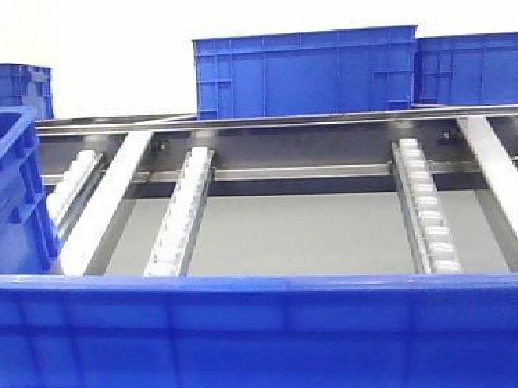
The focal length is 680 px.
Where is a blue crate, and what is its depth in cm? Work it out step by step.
Location: (352, 70)
Opposite edges: (198, 81), (413, 66)
Span in pixels = sqrt((413 - 198)^2 + (81 - 66)^2) = 216 px
Actual span ≈ 37.8 cm
Distance = focal length * actual span / span in pixels = 680 * 37.8 / 216 = 119.0 cm
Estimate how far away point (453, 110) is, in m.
0.94
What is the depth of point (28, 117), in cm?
64.6
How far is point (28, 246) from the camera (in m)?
0.66
